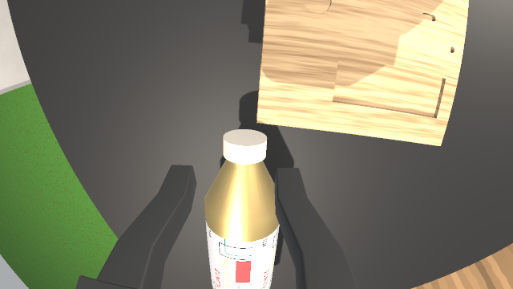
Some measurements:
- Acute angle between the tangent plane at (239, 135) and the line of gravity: 0°
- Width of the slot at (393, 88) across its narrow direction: 3 cm
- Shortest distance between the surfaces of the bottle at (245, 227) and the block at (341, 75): 1 cm
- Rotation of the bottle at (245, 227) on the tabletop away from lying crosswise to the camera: 87°
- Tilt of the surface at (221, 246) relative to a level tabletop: 23°
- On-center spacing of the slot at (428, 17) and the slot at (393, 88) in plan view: 6 cm
